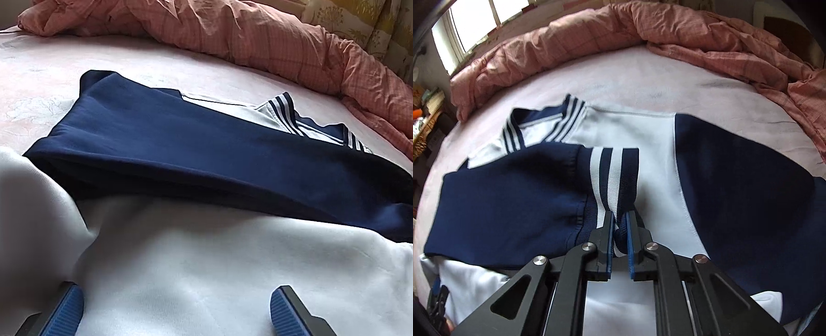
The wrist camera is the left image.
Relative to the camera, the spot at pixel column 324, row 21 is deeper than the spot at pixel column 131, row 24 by 240 millimetres.
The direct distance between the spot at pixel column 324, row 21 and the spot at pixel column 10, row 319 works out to 1128 millimetres.
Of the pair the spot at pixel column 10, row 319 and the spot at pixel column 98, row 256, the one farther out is the spot at pixel column 98, row 256.
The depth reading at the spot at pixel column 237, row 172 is 211 millimetres.
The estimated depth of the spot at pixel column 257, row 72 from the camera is 707 millimetres.
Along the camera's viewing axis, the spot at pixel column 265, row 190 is 154 millimetres out.
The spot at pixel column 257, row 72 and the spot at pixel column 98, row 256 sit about 688 millimetres from each other.
